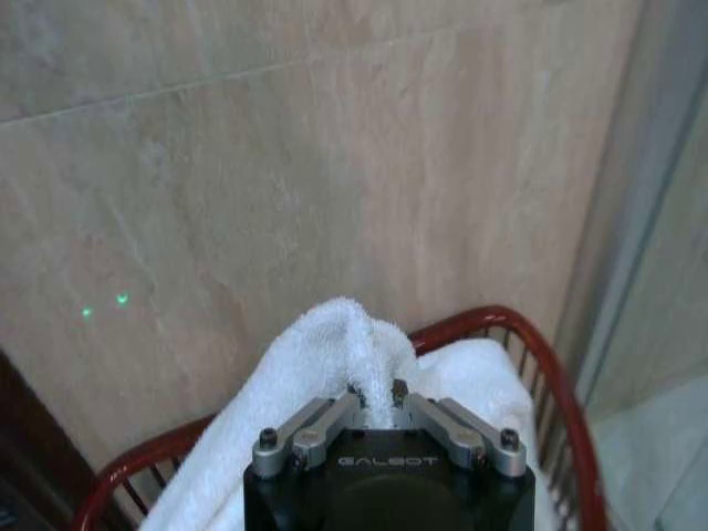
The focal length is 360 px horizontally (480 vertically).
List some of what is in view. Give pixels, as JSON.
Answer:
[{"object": "white terry towel", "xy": [332, 354]}]

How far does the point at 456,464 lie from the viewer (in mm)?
128
